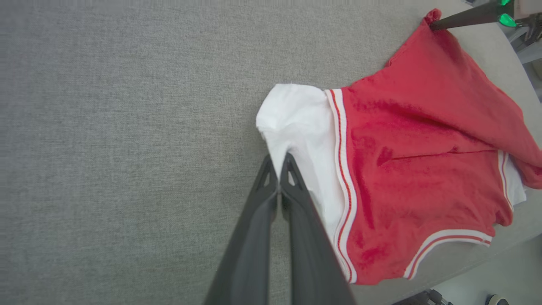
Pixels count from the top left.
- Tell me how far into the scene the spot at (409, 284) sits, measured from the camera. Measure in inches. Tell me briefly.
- Relative to the camera, the spot at (409, 284) sits at a depth of 8.0 inches.
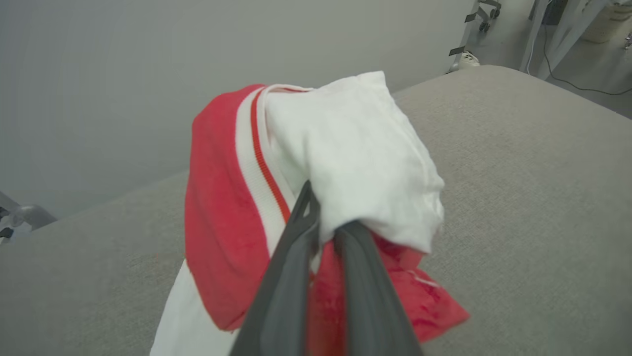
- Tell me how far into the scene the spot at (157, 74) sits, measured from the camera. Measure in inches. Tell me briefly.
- Relative to the camera, the spot at (157, 74) sits at a depth of 16.8 inches.
